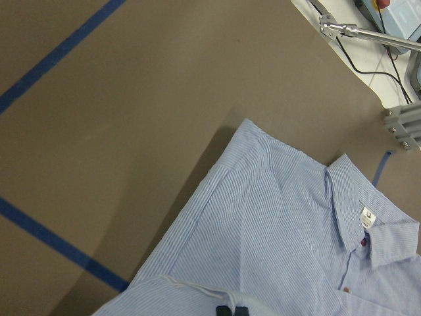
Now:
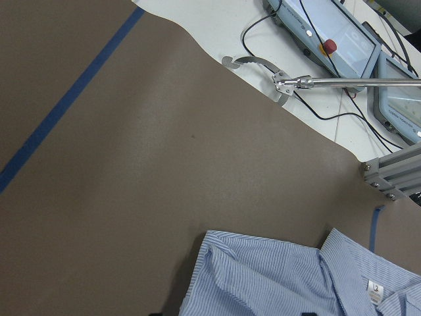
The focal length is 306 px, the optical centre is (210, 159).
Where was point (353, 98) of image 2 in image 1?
[394, 60]
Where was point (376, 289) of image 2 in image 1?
[369, 216]
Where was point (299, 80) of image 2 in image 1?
[345, 27]
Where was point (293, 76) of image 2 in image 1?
[339, 22]
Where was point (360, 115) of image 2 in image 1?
[396, 78]
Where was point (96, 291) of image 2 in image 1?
[141, 138]
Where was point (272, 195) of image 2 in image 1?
[297, 111]
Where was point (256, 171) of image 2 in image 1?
[287, 87]
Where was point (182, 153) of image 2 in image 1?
[227, 52]
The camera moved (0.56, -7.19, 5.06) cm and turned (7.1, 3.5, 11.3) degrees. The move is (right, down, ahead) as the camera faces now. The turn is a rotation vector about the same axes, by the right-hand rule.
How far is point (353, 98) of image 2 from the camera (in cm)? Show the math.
Match in image 1: (394, 60)
Lens distortion: small
Without the rotation = (394, 60) rotated by (-7.1, -3.5, -11.3) degrees = (346, 73)
Disparity in y = 73 - 98 = -25 px
Pixels from centre = 73 - 159 = -86 px
Depth = (focal length * move down - pixels from centre * move ahead) / disparity = (306 * (-7.19) - (-86) * 5.06) / (-25) = (-2200.14 - (-435.16)) / (-25) = -1764.98 / (-25) = 70.6 cm
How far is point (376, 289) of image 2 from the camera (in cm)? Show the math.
Match in image 1: (369, 216)
Lens distortion: small
Without the rotation = (369, 216) rotated by (-7.1, -3.5, -11.3) degrees = (361, 223)
Disparity in y = 223 - 289 = -66 px
Pixels from centre = 223 - 159 = 64 px
Depth = (focal length * move down - pixels from centre * move ahead) / disparity = (306 * (-7.19) - 64 * 5.06) / (-66) = (-2200.14 - 323.84) / (-66) = -2523.98 / (-66) = 38.2 cm
